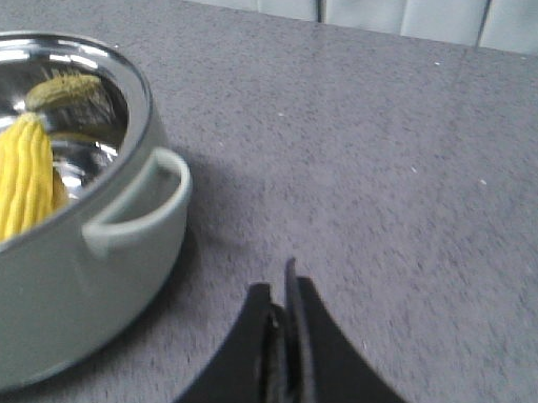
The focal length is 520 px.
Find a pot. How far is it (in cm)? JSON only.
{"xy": [31, 302], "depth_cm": 27.2}
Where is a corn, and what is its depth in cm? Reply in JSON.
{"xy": [13, 194], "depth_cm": 33.7}
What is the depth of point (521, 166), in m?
0.464
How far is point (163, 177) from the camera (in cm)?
31.6
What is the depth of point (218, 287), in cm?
38.6
